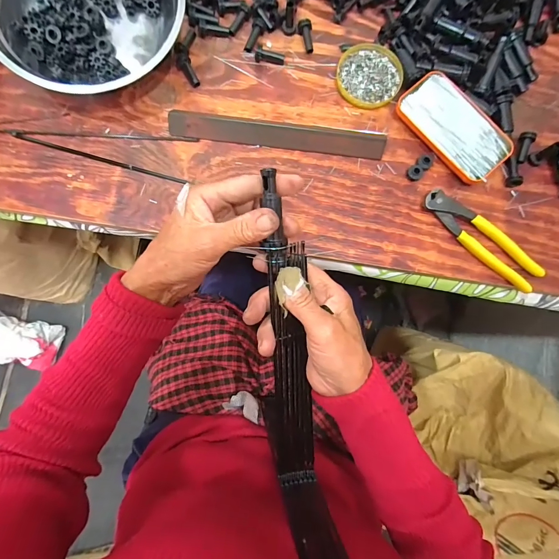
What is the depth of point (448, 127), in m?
0.41
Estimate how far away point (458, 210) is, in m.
0.40
